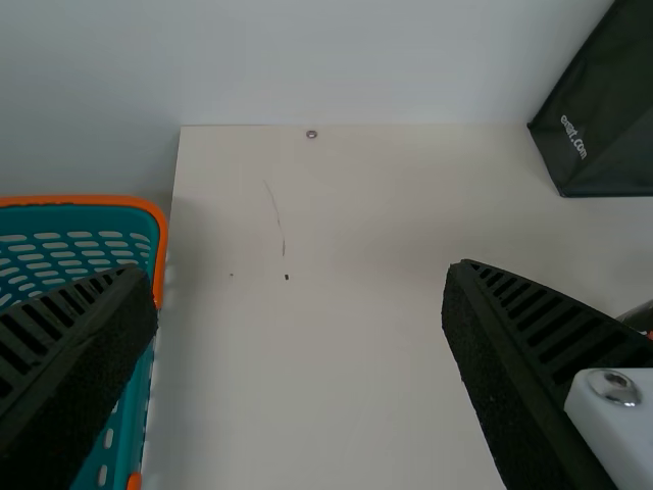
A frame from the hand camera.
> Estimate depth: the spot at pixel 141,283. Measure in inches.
4.2 inches
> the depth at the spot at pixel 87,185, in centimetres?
59.4 centimetres
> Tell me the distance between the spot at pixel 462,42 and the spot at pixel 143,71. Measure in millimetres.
362 millimetres
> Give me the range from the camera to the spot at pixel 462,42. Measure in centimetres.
45.0 centimetres
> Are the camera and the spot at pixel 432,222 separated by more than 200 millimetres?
Yes
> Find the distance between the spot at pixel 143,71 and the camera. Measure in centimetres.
44.3 centimetres
